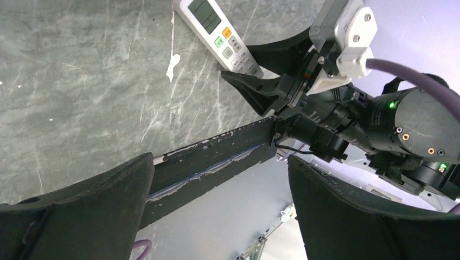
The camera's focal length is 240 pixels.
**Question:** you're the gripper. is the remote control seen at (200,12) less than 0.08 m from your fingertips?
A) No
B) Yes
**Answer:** A

